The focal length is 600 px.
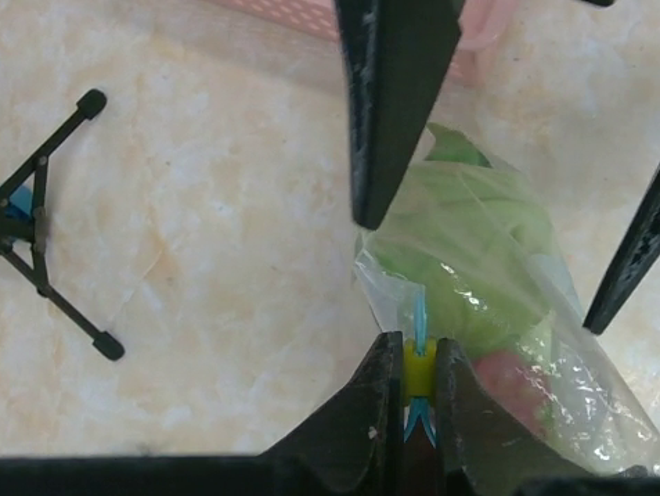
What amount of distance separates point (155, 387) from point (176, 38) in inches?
10.21

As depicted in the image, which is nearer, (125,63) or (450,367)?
(450,367)

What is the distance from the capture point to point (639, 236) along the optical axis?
11.7 cm

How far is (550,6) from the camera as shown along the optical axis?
392 mm

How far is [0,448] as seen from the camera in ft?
1.602

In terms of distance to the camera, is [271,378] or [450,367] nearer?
[450,367]

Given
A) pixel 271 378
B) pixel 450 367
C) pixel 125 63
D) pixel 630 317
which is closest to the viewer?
pixel 450 367

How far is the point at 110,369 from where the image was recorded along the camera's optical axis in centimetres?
46.6

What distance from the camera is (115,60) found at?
0.489 m

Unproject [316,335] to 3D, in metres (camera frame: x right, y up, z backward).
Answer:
(-0.008, -0.061, -0.420)

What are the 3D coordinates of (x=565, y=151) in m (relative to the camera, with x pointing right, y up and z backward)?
(0.155, 0.064, -0.380)

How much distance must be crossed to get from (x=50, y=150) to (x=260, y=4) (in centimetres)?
18.4

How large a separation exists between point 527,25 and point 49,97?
1.204ft

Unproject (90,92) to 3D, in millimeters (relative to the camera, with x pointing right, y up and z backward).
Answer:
(-174, 115, -477)

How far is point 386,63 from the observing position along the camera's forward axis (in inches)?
5.25

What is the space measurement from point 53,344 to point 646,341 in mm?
428

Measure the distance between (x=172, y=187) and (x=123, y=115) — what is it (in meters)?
0.070

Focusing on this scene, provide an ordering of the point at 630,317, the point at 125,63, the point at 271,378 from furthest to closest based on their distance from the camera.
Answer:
1. the point at 125,63
2. the point at 271,378
3. the point at 630,317

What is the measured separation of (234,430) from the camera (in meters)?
0.432

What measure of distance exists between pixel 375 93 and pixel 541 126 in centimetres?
28.5

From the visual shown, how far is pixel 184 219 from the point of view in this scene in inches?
18.05

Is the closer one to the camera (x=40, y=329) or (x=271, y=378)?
(x=271, y=378)

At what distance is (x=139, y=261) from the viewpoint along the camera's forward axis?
46.7cm
